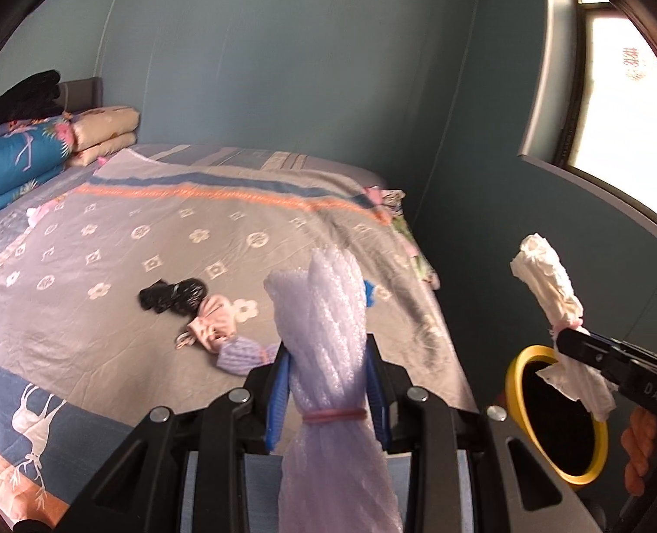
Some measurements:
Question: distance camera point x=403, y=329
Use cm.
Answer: ~43.4 centimetres

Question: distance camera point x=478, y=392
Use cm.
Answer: ~74.6 centimetres

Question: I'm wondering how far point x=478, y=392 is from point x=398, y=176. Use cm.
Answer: ~134.6 centimetres

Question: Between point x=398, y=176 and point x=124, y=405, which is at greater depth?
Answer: point x=398, y=176

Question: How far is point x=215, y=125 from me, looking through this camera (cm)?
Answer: ~147.4 centimetres

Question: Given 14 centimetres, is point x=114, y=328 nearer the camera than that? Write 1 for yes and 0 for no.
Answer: 0

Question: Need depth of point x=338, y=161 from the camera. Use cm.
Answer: ~160.0 centimetres

